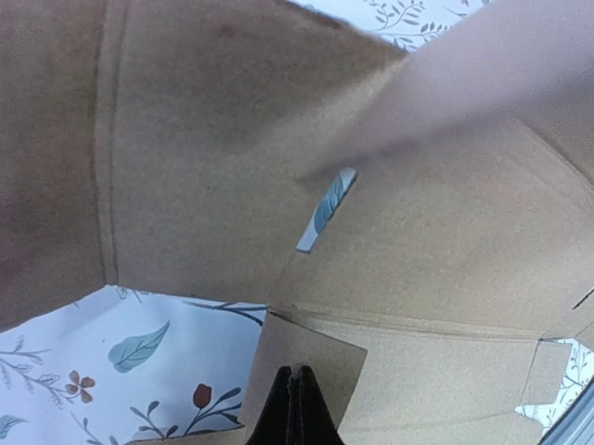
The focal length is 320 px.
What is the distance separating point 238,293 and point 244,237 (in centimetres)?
2.9

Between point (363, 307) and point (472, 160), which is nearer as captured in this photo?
point (472, 160)

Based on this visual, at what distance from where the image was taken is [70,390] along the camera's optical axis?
0.098 m

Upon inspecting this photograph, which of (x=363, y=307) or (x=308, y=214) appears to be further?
(x=363, y=307)

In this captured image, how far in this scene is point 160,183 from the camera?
8.0 centimetres

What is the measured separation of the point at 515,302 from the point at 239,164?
14.1cm

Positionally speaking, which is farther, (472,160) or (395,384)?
(395,384)

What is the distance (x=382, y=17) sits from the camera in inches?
6.35

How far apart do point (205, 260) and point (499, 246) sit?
106mm

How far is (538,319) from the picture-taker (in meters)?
0.136

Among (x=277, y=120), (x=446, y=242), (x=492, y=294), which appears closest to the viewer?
(x=277, y=120)

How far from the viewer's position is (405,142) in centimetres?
8.1

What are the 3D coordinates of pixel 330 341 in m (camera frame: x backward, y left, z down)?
(-0.089, -0.011, 0.037)

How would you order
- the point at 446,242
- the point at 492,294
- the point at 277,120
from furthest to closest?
the point at 492,294, the point at 446,242, the point at 277,120

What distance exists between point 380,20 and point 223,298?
174mm

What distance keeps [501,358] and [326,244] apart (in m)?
0.138

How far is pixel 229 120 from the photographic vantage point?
0.074 meters

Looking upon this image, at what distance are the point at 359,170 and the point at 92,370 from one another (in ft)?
0.421

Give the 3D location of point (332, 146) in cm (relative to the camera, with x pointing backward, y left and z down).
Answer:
(-8.2, -1.0, -1.9)

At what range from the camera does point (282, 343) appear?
9.7 centimetres

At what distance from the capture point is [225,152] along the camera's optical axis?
0.257ft

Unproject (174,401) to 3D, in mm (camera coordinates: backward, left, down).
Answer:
(-108, 49, 76)

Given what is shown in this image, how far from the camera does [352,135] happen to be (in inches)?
3.21
